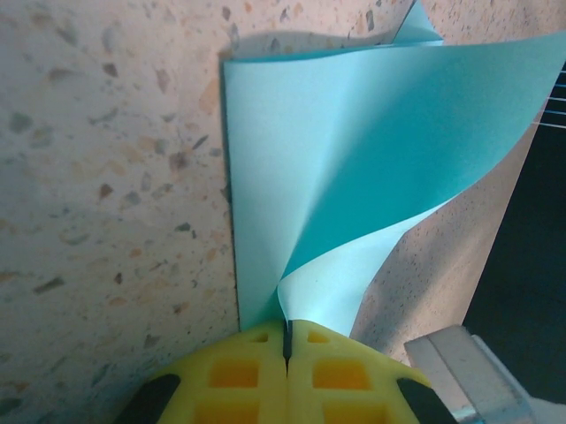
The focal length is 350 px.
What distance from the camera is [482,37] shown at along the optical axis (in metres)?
0.15

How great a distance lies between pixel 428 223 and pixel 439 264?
7.2 centimetres

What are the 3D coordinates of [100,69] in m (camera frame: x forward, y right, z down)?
(0.041, -0.022, -0.017)

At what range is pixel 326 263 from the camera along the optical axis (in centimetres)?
9.9

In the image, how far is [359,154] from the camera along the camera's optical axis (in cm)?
8.7

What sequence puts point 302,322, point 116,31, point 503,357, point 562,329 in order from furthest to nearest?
point 503,357, point 562,329, point 302,322, point 116,31

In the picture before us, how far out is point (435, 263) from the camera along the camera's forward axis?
23.1 centimetres

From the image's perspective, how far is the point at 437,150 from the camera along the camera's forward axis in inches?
4.02

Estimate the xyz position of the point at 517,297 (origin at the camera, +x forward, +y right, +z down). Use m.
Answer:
(0.573, 0.395, 0.144)

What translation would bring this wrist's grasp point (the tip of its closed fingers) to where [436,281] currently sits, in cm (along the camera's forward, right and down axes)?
(16.1, 11.3, 1.8)

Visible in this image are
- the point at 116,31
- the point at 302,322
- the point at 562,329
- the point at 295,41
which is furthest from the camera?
the point at 562,329

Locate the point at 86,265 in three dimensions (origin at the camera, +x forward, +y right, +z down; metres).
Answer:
(0.048, -0.028, 0.008)

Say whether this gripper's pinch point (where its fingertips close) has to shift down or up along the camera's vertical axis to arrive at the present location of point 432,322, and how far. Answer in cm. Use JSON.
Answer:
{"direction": "down", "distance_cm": 6.3}

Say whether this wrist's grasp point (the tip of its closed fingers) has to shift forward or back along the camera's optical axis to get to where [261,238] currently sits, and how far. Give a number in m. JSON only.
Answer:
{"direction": "back", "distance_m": 0.020}

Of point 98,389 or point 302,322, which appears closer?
point 98,389

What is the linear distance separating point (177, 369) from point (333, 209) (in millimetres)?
50

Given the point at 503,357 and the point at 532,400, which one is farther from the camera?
the point at 503,357

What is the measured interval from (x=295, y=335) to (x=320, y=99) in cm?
5.2

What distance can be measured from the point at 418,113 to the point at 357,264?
51mm

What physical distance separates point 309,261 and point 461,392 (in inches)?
2.54

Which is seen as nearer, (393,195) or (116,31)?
(116,31)

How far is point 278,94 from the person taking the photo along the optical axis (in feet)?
0.20

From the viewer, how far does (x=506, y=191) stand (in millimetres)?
407

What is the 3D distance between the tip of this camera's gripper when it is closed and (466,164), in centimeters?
7.8

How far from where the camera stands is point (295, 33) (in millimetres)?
64

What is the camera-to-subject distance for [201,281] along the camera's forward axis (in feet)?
0.22
